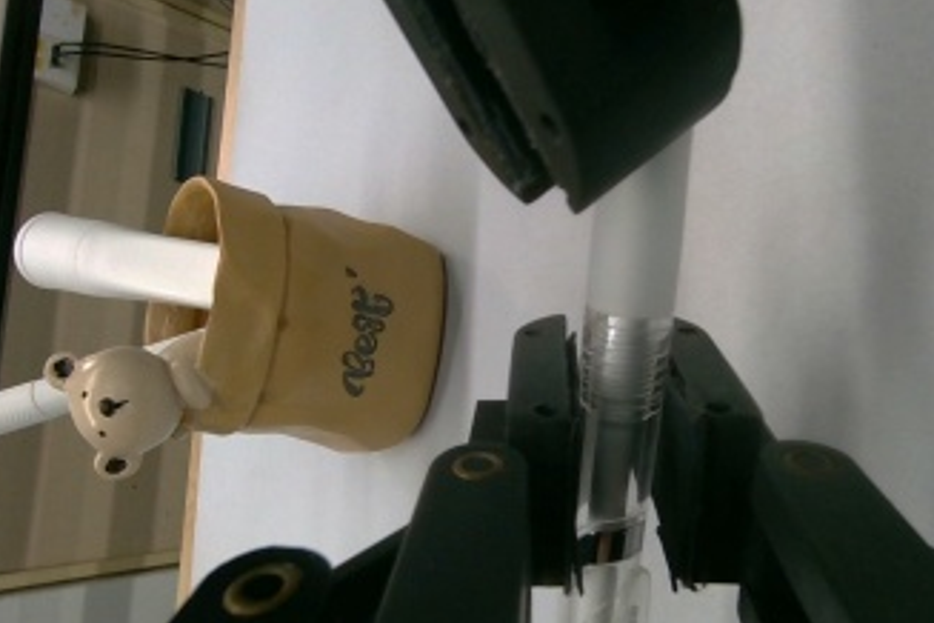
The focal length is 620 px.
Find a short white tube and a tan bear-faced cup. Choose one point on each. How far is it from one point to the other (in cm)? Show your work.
Short white tube: pixel (84, 255), depth ~ 18.6 cm
Tan bear-faced cup: pixel (324, 321), depth ~ 18.3 cm
Difference in the image plane ~ 7.7 cm
Depth difference = 18.6 - 18.3 = 0.3 cm
Straight-line distance = sqrt(difference in the image plane**2 + depth difference**2) = sqrt(7.7**2 + 0.3**2) = 7.7 cm
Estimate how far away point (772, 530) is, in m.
0.064
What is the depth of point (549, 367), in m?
0.086
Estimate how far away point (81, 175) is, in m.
1.075
